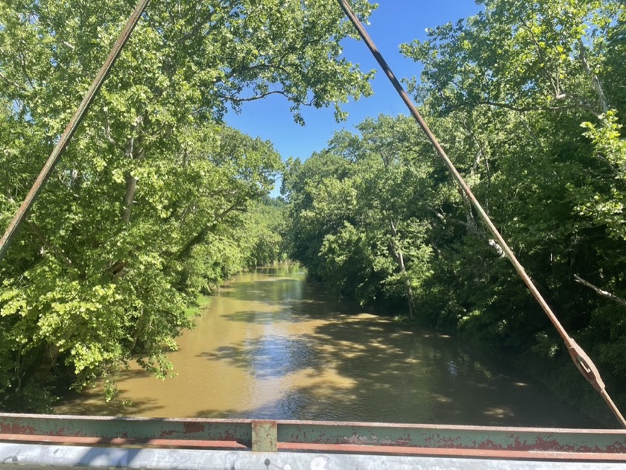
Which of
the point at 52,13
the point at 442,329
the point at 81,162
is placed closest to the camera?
the point at 81,162

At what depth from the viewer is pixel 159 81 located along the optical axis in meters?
8.44

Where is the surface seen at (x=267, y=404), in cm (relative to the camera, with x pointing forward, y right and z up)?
(1226, -132, -490)

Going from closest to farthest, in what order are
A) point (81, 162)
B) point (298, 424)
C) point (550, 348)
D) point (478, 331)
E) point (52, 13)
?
point (298, 424), point (81, 162), point (52, 13), point (550, 348), point (478, 331)

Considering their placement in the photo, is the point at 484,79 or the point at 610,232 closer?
the point at 610,232

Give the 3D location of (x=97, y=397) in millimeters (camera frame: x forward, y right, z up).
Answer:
(12250, -6221, -4684)

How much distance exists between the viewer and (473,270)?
55.5ft

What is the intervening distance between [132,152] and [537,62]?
385 inches

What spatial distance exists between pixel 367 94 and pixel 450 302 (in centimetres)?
1196

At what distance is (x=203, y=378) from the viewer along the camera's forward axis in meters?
14.5

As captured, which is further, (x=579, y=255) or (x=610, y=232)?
(x=579, y=255)

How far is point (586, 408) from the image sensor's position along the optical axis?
34.9ft

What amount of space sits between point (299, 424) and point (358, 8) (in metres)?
12.7

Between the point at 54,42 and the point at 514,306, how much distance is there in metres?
15.6

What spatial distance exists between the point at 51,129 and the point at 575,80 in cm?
1212

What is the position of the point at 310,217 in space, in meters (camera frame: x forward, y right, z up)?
(37.00, -0.23, 1.49)

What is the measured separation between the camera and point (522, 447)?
191 centimetres

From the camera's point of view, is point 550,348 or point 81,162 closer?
point 81,162

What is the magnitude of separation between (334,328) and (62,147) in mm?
21444

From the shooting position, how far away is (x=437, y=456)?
1.72 m

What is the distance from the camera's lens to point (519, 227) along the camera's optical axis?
37.1ft

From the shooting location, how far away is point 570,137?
33.9 feet

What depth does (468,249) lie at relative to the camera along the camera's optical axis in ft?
53.9
